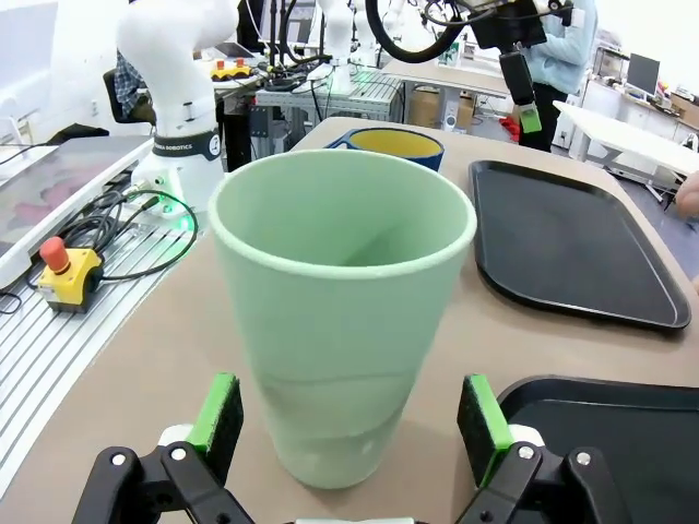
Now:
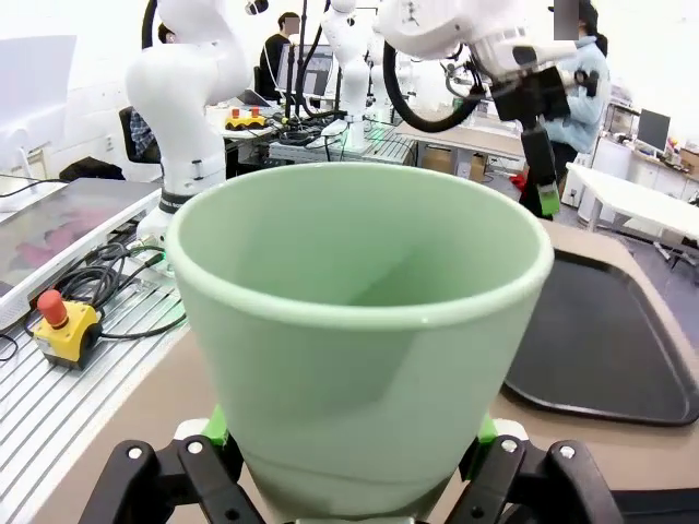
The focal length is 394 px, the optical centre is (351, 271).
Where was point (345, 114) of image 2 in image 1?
[330, 58]
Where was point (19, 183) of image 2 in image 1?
[10, 151]
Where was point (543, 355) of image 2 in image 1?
[530, 261]
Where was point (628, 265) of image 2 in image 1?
[614, 189]
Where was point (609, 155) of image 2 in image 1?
[599, 97]
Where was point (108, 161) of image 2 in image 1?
[95, 125]
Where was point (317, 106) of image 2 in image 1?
[301, 54]
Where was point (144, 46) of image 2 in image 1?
[132, 1]
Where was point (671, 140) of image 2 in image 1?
[661, 84]
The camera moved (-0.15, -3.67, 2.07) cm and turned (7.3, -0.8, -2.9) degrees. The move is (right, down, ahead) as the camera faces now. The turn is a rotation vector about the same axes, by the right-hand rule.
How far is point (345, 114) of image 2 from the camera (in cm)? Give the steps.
Same point in image 1: (330, 58)
Lens distortion: too large to triangulate
Estimated depth ≈ 157.6 cm
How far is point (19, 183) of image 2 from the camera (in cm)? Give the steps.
Same point in image 1: (10, 151)
Lens distortion: too large to triangulate
Estimated depth ≈ 77.1 cm
